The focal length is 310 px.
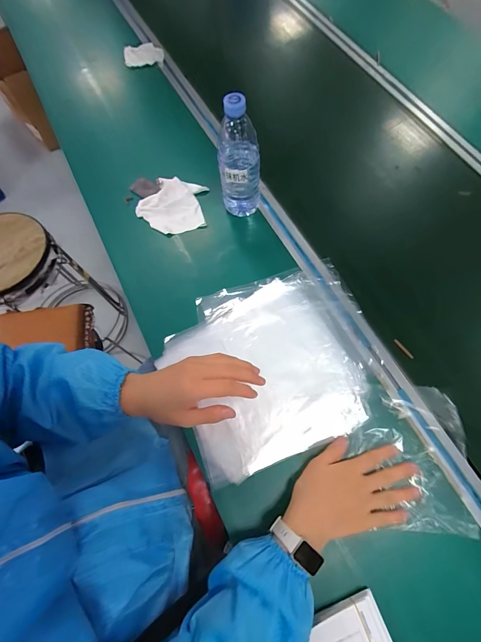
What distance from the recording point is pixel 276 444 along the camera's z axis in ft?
1.433

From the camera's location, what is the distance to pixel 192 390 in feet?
1.160

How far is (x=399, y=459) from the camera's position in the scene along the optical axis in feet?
1.372

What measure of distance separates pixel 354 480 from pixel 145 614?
0.308 meters

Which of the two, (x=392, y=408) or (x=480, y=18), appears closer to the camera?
(x=392, y=408)

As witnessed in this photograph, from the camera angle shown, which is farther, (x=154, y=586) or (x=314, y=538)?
(x=154, y=586)

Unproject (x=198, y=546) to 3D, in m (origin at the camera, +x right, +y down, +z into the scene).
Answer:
(-0.067, 0.366, 0.487)

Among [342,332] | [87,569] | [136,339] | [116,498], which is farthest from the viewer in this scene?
[136,339]

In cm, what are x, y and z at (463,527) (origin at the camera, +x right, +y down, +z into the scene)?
(28.9, 26.7, 37.2)

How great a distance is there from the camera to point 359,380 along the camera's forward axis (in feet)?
1.533

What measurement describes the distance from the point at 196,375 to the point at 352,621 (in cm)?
33.4

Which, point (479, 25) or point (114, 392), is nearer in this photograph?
point (114, 392)

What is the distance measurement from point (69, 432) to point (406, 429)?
0.465 metres

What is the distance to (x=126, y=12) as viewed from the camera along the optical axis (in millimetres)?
920

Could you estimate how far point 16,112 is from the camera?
168.1 centimetres

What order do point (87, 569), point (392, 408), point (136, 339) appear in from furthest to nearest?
1. point (136, 339)
2. point (392, 408)
3. point (87, 569)

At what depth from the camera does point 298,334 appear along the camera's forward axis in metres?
0.502

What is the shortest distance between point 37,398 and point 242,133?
490 millimetres

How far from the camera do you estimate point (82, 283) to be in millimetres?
1398

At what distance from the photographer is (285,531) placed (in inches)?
13.14

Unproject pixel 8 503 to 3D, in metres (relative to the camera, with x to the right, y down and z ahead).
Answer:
(-0.175, 0.139, 0.237)

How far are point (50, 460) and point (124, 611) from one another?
0.202m

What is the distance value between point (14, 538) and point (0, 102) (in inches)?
86.07
